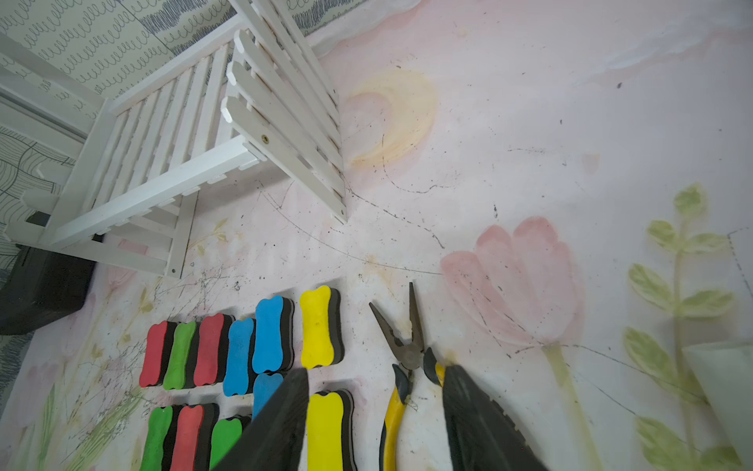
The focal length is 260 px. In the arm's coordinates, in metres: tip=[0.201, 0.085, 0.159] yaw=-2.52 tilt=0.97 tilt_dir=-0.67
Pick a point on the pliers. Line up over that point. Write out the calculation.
Pliers: at (406, 354)
Spot straight below the gripper: (442, 374)
Gap right in the image ≈ -0.026 m
Gap up in the image ≈ 0.014 m
Image right, in the arm's axes = (cos(yaw), sin(yaw)) = (cos(-2.52), sin(-2.52)) = (-0.813, -0.582)
Image up, in the arm's axes = (-sin(yaw), cos(yaw)) = (0.582, -0.813)
Move = gap right × image right + gap up × image up = -0.026 × (-0.813, -0.582) + 0.014 × (0.582, -0.813) = (0.029, 0.004) m
Target = tip + move = (0.201, 0.085) + (0.029, 0.004) = (0.230, 0.089) m
Length of the move = √(0.029² + 0.004²) = 0.029 m
Already lined up (within 0.02 m)? 0.029 ≥ 0.02, so no
